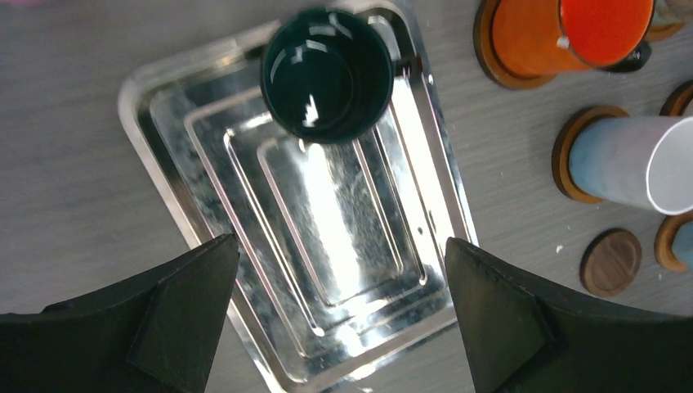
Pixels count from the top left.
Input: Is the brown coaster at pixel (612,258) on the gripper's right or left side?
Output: Right
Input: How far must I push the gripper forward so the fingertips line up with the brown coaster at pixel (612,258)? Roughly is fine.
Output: 14 cm
